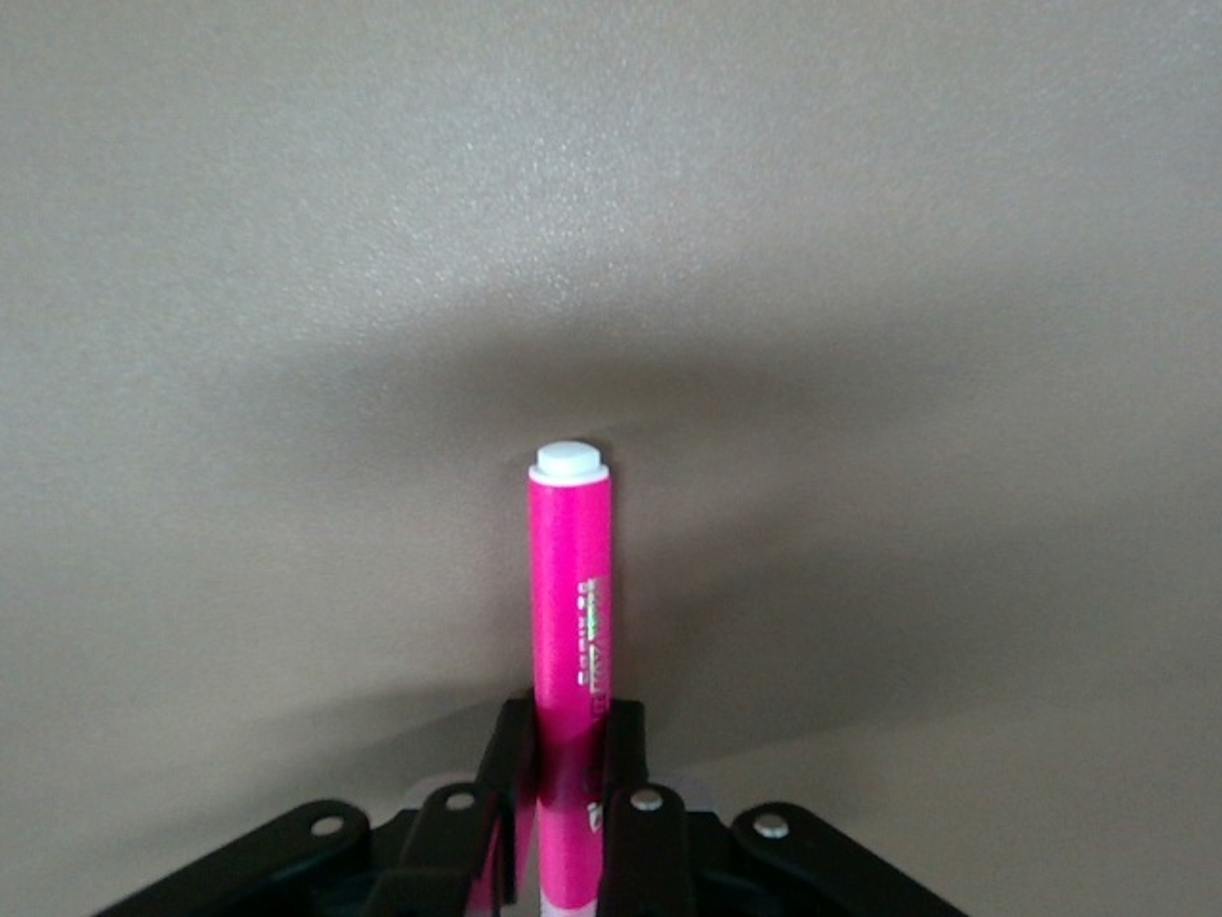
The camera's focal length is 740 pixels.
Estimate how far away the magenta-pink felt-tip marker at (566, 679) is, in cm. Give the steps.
Actual size ≈ 1.5 cm
Opposite edges: (533, 679), (611, 679)
Size in pixels = 611 - 533 = 78 px
Depth = focal length × actual size / size in pixels = 740 × 1.5 / 78 = 14.2 cm
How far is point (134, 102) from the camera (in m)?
0.12
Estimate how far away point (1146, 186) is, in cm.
13.4
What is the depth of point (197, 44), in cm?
12.3
